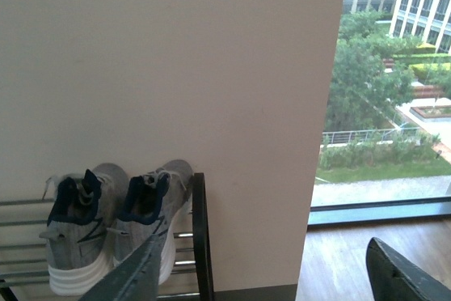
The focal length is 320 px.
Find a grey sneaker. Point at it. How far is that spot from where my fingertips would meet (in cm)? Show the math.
Where the fingertips would meet: pixel (261, 246), depth: about 10.0 cm
Grey sneaker: pixel (87, 201), depth: about 47.7 cm
Ahead = object depth - fingertip depth = 47.7 - 10.0 = 37.7 cm
Right of the fingertips: about -22.9 cm
Down from the fingertips: about 1.9 cm
Distance = sqrt(ahead^2 + right^2 + down^2) = sqrt(37.7^2 + (-22.9)^2 + 1.9^2) = 44.2 cm
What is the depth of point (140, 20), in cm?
48.9
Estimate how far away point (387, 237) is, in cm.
127.1
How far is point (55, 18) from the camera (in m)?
0.48
